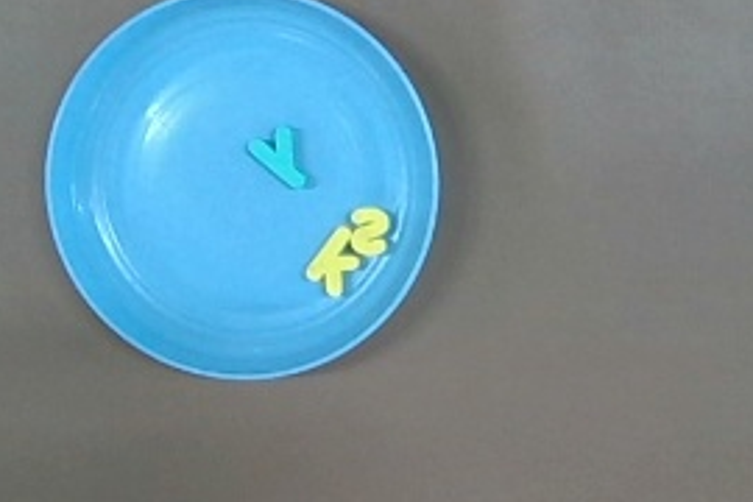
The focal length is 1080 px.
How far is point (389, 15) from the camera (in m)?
0.56
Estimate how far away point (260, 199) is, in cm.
56.3
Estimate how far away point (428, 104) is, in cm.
56.4
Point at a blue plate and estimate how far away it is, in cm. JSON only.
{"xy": [193, 235], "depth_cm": 56.4}
